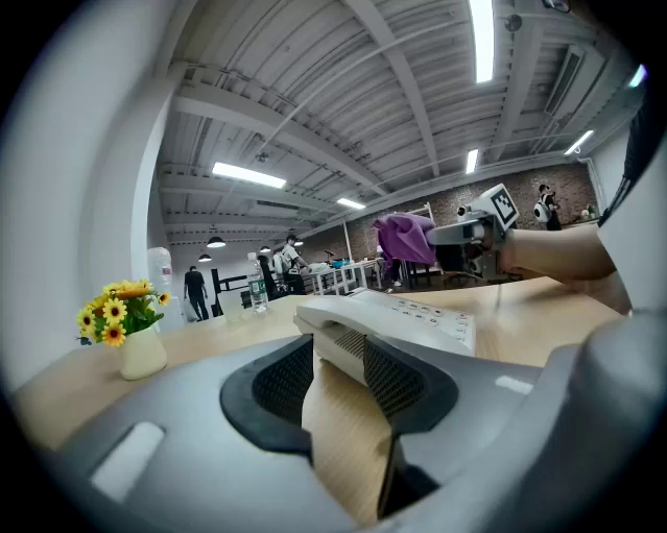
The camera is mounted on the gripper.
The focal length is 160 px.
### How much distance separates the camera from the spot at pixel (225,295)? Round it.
about 0.5 metres

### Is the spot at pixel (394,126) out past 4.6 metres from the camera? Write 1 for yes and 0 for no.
0

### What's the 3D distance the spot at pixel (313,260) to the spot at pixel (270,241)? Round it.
about 1.7 metres

